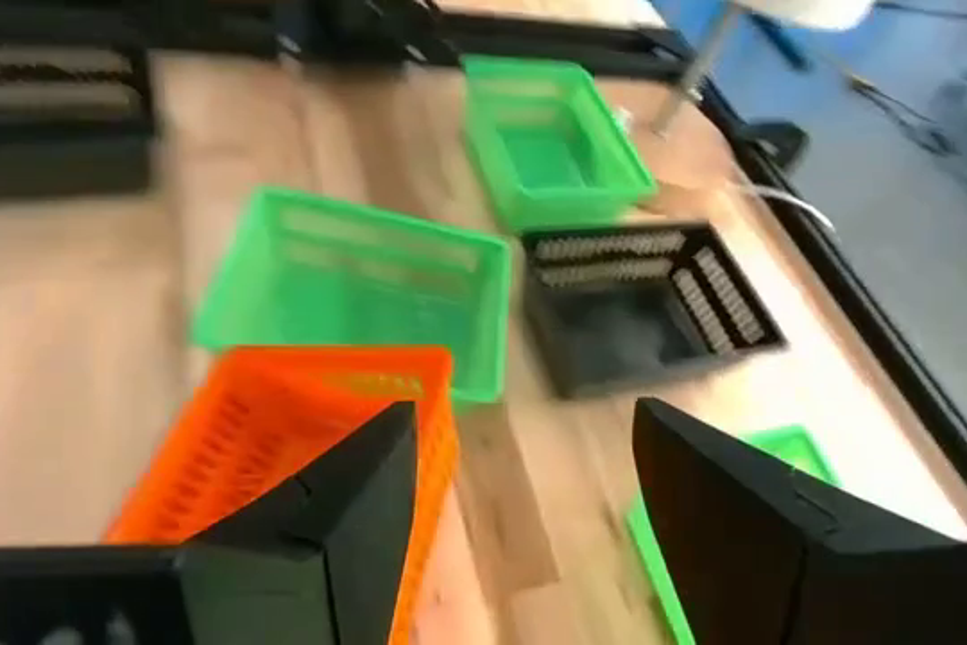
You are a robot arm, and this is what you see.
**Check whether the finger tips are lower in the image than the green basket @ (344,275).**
Yes.

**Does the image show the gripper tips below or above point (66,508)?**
Above.

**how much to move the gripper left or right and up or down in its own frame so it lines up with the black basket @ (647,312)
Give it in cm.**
11.2 cm right; 8.7 cm down.

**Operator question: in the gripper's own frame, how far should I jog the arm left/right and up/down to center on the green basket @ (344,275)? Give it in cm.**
9.5 cm left; 4.5 cm down.

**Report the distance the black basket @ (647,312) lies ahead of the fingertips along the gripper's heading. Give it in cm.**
30.5 cm.

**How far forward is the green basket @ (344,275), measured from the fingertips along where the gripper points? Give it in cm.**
25.8 cm.

